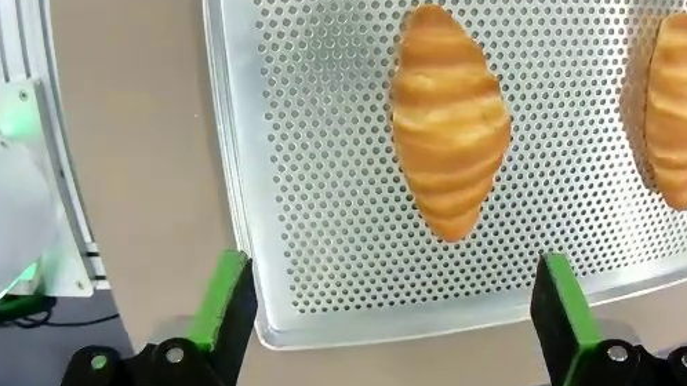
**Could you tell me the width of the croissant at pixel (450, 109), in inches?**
2.6 in

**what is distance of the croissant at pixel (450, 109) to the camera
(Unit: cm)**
26.7 cm

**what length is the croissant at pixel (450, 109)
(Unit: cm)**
12.3 cm

